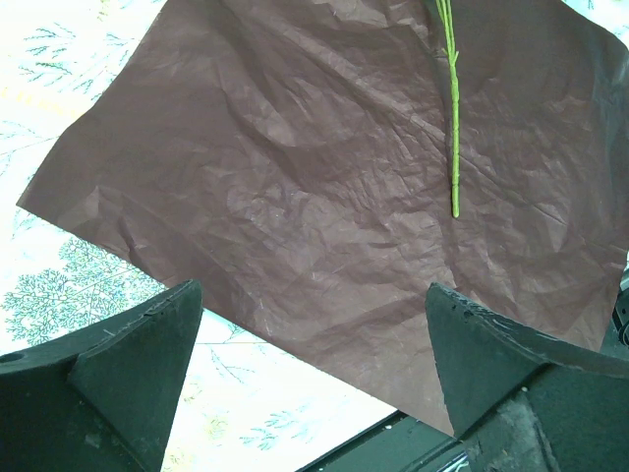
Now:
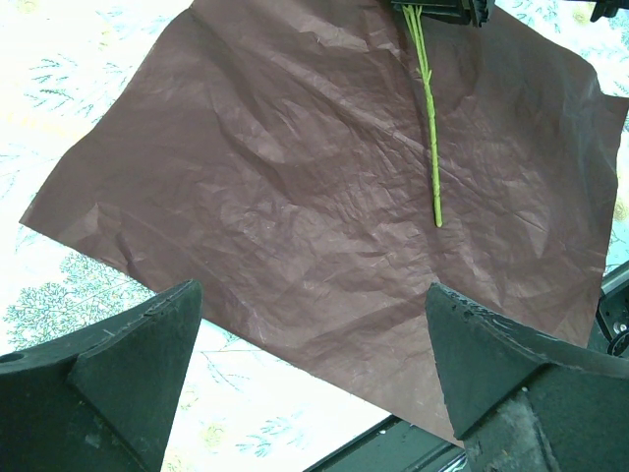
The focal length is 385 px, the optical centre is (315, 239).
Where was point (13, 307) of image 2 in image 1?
[11, 294]
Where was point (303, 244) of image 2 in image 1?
[312, 233]
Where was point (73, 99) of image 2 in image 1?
[71, 74]
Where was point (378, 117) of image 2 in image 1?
[396, 99]
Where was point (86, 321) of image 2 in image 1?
[87, 310]
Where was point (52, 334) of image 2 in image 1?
[52, 323]
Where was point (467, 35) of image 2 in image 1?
[493, 11]
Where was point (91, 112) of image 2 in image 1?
[91, 88]
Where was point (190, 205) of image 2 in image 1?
[195, 190]
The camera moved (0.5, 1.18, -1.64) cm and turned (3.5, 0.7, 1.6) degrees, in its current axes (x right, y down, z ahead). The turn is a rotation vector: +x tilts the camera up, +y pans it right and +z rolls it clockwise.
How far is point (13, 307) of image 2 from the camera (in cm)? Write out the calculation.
Same point in image 1: (11, 294)
Lens distortion: small
With the camera's turn undone = (11, 294) rotated by (-3.5, -0.7, -1.6) degrees = (2, 328)
Parallax in y = 328 − 307 = 21 px
Pixels from centre = 328 − 239 = 89 px
Depth = (focal length × move down − pixels from centre × move ahead) / parallax = (385 × 1.18 − 89 × (-1.64)) / 21 = (454.3 − (-145.96)) / 21 = 600.26 / 21 = 28.6 cm
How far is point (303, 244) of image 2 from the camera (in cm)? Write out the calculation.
Same point in image 1: (312, 233)
Lens distortion: small
With the camera's turn undone = (312, 233) rotated by (-3.5, -0.7, -1.6) degrees = (307, 257)
Parallax in y = 257 − 244 = 13 px
Pixels from centre = 257 − 239 = 18 px
Depth = (focal length × move down − pixels from centre × move ahead) / parallax = (385 × 1.18 − 18 × (-1.64)) / 13 = (454.3 − (-29.52)) / 13 = 483.82 / 13 = 37.2 cm
